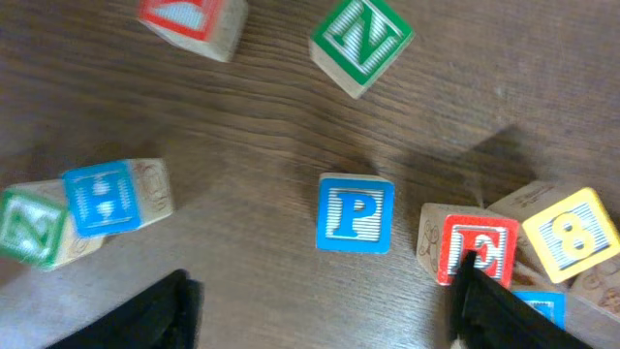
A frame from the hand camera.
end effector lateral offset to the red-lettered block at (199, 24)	0.044 m left.
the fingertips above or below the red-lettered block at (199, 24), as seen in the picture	Below.
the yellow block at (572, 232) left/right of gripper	Right.
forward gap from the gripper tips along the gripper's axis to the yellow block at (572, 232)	0.035 m.
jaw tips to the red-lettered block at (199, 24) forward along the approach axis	0.069 m.
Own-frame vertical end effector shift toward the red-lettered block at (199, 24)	Up.
